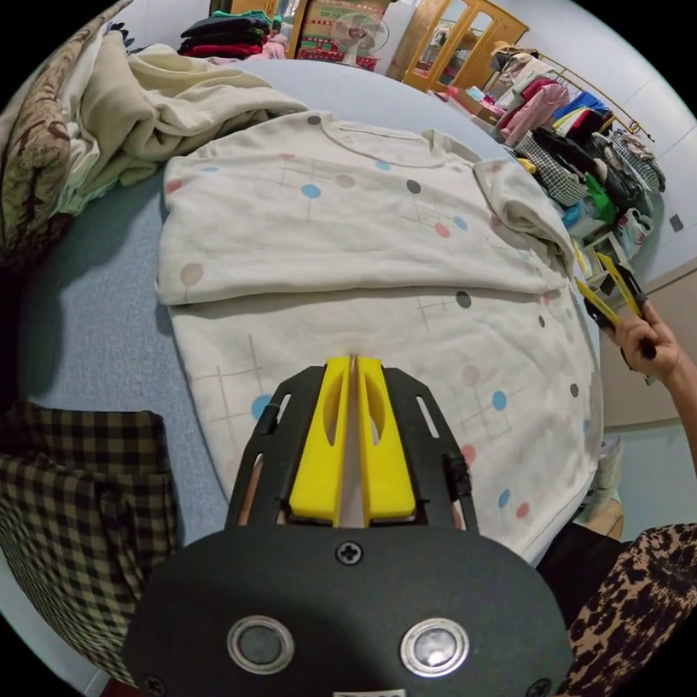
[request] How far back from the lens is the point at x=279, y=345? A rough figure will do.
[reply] It's about 0.18 m away.
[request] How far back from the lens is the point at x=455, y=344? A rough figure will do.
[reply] Its depth is about 0.22 m.
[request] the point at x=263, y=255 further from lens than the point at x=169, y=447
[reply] Yep
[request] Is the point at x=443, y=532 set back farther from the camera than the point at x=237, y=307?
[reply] Nope
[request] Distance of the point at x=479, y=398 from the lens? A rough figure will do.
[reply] Roughly 0.21 m.
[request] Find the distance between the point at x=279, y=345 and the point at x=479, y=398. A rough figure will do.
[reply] I get 0.19 m.
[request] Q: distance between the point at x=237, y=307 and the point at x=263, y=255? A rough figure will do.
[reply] Around 0.05 m, point to point.
